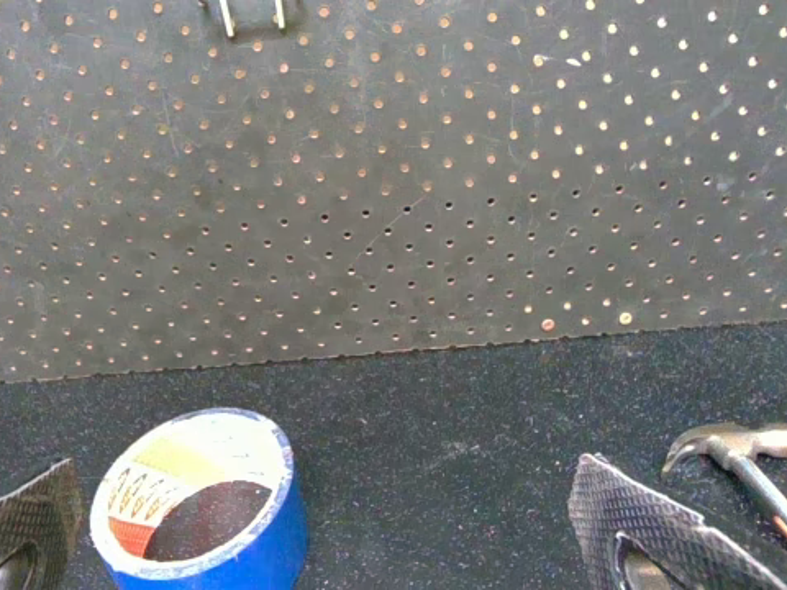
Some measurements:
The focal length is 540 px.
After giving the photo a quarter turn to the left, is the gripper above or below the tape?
above
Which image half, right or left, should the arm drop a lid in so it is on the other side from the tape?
right
